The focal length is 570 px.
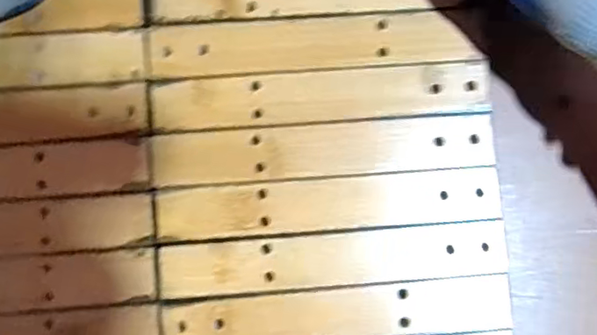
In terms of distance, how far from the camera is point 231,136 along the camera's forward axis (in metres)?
0.302

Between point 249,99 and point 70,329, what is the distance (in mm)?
150

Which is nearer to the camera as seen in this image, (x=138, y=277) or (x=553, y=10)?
(x=553, y=10)

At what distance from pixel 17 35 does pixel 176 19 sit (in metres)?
0.084

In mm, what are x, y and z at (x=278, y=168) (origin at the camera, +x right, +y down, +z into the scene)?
(-10, 1, 303)

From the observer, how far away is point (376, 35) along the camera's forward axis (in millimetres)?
309

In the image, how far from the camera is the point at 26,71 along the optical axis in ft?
0.977

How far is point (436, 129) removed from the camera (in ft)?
1.005

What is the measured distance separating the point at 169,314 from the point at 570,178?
0.757ft

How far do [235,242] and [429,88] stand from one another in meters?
0.132

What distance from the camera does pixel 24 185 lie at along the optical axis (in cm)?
29.4

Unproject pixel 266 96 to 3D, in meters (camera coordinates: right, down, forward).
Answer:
(-0.017, -0.038, 0.304)

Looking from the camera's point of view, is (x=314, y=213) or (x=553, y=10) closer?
(x=553, y=10)

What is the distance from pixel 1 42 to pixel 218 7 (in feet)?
0.376

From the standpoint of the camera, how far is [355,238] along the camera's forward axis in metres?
0.301

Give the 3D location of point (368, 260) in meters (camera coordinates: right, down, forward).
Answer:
(0.037, 0.049, 0.300)

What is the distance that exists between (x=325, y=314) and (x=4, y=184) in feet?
0.588

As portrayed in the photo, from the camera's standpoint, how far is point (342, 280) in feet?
0.981

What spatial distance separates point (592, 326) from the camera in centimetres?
31.7

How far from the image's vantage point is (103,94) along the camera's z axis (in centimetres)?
29.8
